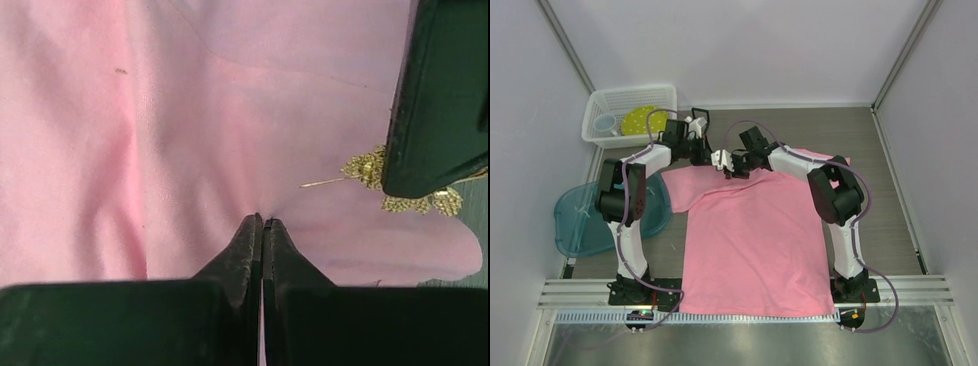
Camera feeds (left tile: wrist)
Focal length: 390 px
[INFO] the gold brooch at pixel [418, 203] depth: 0.131 m.
[INFO] which nearer the point at [308, 111] vs the point at [480, 126]: The point at [480, 126].
[INFO] the point at [106, 201] distance from lens: 0.170 m.
[INFO] depth separation the point at [403, 191] to the point at [219, 153]: 0.051 m.
[INFO] the point at [338, 281] camera range: 0.182 m.
[INFO] the point at [287, 133] depth (from camera): 0.182 m.
[INFO] 3D distance between the point at [219, 153] and the gold brooch at pixel [418, 203]: 0.086 m.
[INFO] the point at [287, 133] ↔ the point at [106, 201] distance: 0.086 m.
